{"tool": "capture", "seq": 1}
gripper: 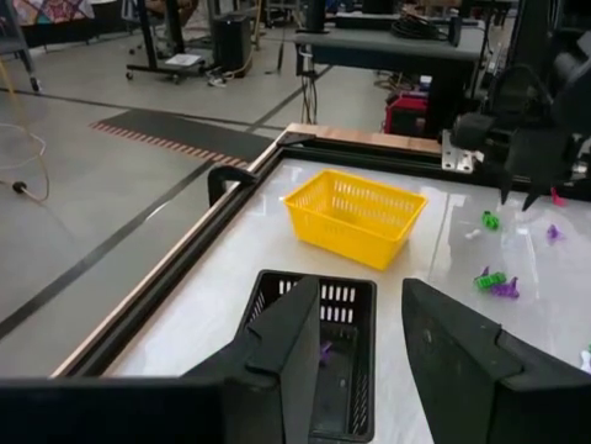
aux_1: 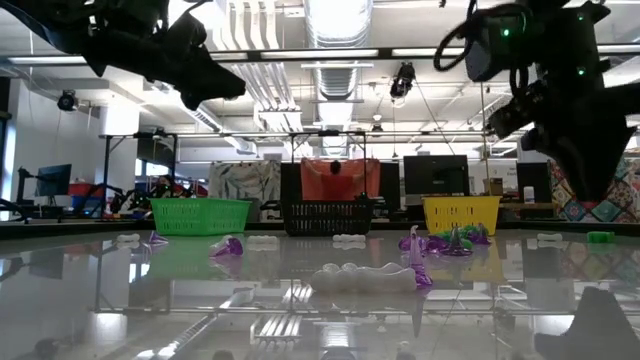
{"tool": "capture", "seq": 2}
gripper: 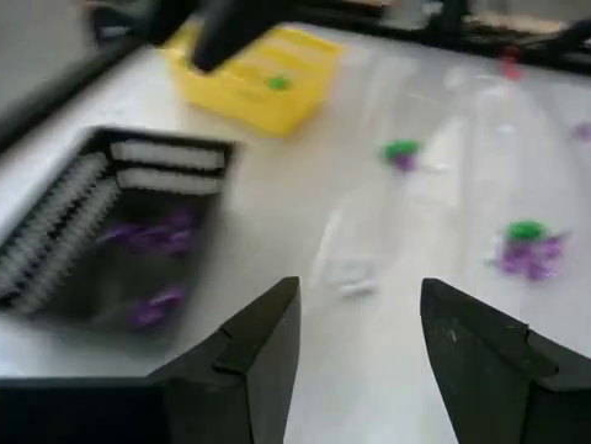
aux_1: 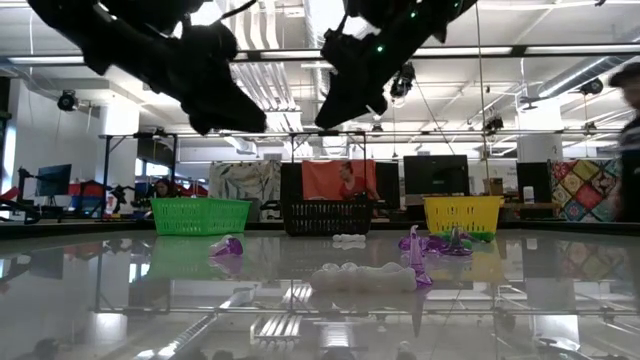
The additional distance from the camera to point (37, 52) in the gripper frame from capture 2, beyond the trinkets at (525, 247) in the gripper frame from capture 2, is 6.3 ft.
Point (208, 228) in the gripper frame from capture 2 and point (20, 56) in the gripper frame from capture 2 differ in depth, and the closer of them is point (208, 228) in the gripper frame from capture 2.
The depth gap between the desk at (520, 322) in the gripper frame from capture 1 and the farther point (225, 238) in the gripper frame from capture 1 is 0.4 ft.
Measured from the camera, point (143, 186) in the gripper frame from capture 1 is 7.9 ft away.
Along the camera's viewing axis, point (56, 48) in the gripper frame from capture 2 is 7.4 ft out.
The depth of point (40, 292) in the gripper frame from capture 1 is 5.5 ft.
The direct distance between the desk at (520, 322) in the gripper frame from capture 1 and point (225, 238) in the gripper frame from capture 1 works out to 1.2 ft.
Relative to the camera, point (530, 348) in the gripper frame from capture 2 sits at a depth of 0.2 ft.
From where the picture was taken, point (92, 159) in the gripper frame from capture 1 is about 8.9 ft away.
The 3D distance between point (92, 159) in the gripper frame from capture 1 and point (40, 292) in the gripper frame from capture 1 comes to 4.2 ft.
